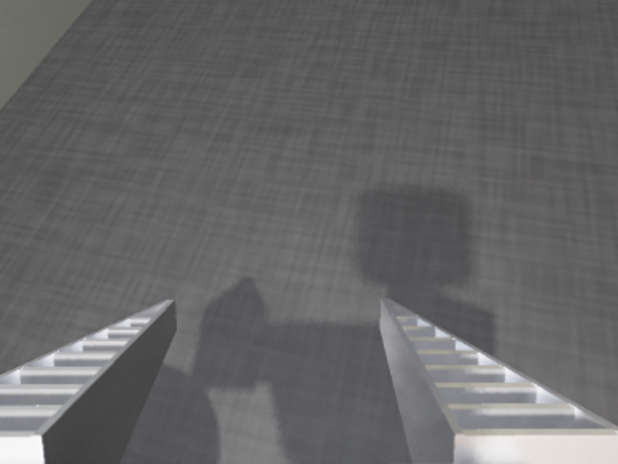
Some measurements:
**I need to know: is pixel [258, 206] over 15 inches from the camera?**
nope

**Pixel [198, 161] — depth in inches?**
12.9 inches

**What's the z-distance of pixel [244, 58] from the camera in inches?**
14.9 inches

